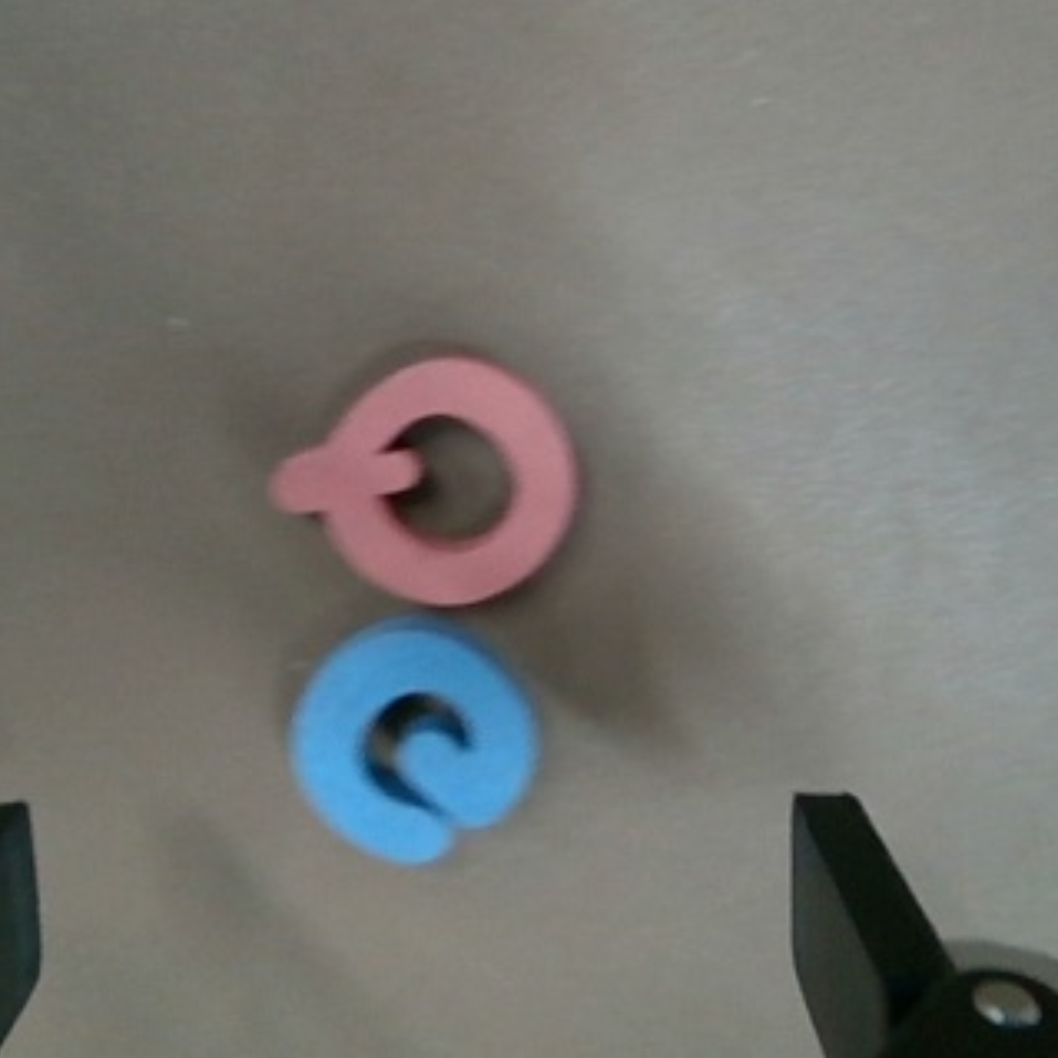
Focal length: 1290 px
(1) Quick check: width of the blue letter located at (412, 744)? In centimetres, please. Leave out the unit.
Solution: 3.2
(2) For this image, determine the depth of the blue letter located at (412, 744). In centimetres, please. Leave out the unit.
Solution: 17.2
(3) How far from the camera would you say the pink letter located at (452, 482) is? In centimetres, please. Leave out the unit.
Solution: 17.5
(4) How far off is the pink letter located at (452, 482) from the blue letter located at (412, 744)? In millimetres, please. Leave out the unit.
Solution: 35
